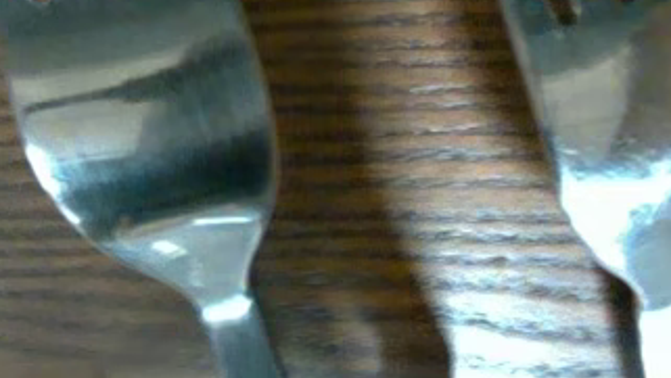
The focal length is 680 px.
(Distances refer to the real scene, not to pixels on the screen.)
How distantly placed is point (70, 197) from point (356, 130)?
0.038m

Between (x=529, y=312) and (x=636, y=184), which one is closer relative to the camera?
(x=636, y=184)

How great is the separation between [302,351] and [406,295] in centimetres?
1.7

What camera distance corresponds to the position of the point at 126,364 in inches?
3.69

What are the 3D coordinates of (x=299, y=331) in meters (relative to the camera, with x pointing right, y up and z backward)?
(-0.005, -0.020, -0.096)

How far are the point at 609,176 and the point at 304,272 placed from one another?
0.040m

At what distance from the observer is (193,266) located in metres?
0.079

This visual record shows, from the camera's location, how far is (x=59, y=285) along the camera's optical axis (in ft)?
0.294

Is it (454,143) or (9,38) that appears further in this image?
(454,143)

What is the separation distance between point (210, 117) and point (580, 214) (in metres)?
0.043

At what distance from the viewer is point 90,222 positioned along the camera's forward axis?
7.1 cm

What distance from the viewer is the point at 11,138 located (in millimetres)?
84

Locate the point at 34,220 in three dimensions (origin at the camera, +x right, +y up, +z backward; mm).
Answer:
(-40, -4, -87)

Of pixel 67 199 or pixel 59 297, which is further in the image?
pixel 59 297

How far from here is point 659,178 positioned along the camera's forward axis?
7.9 cm

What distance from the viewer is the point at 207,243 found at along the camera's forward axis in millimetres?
77

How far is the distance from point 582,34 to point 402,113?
2.4cm

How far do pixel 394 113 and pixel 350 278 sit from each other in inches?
0.93

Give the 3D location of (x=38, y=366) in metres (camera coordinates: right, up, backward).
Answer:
(-0.042, -0.025, -0.092)

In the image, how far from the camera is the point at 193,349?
0.311 ft

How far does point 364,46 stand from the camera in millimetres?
88
